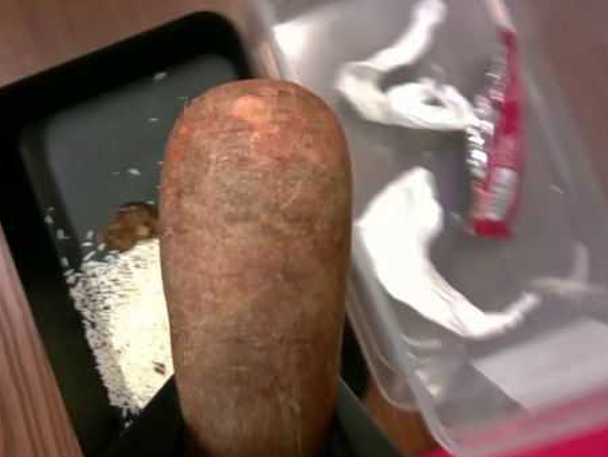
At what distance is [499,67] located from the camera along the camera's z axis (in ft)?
0.981

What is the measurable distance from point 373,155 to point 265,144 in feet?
0.862

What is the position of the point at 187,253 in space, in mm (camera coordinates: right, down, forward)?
(-18, 4, 64)

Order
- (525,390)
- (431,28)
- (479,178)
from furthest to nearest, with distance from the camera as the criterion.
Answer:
(431,28) → (479,178) → (525,390)

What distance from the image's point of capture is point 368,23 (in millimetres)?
317

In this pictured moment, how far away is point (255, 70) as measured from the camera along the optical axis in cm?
31.1

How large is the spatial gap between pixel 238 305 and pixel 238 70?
0.281 m

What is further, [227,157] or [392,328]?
[392,328]

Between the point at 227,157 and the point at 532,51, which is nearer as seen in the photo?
the point at 227,157

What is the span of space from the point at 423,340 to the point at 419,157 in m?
0.128

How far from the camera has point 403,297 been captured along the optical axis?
29.3 centimetres

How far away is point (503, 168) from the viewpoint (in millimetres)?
287

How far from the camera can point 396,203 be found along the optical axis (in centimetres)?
29.8

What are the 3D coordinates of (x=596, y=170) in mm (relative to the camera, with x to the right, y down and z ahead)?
(207, -42, 330)

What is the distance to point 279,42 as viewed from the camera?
313 mm

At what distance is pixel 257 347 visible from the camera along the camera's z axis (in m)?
0.063

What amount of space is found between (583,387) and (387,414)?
0.126 metres

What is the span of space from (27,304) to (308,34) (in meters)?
0.270

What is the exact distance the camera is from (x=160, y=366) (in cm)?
29.5

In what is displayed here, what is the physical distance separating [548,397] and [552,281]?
109 mm

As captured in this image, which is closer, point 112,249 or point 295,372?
point 295,372

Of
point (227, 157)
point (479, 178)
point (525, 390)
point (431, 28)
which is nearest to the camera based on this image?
point (227, 157)

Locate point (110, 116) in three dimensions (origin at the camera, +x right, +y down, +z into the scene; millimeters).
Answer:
(-140, -81, 303)
